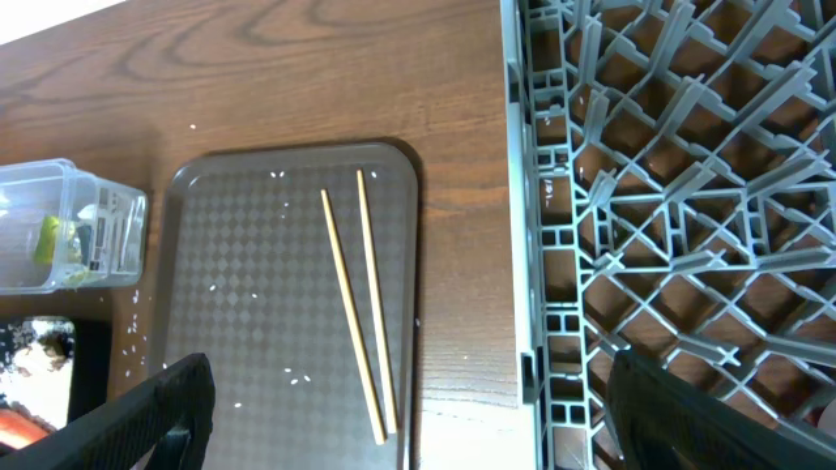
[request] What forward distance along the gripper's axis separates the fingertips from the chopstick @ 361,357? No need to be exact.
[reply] ~9in.
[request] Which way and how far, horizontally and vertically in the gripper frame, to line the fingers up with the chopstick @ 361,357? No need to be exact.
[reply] Left by 2in and down by 7in.
